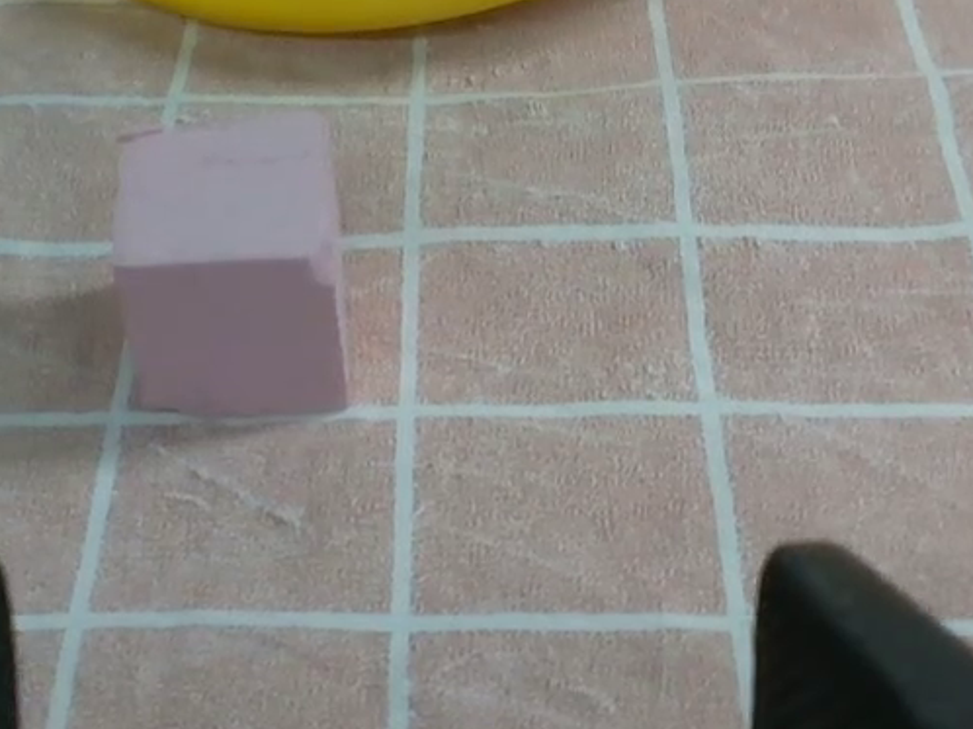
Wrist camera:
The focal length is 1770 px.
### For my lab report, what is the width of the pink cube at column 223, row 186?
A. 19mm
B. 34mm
B.

